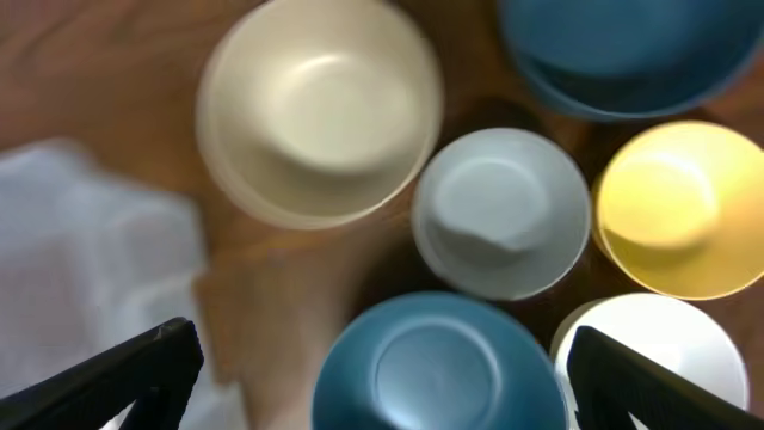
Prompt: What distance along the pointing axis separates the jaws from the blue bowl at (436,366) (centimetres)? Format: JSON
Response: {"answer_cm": 16.3}

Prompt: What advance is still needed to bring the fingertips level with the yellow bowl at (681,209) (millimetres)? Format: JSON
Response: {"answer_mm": 201}

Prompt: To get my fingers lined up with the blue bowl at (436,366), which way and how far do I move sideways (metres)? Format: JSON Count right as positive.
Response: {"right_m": 0.046}

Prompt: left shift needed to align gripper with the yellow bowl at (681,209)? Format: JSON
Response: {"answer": false}

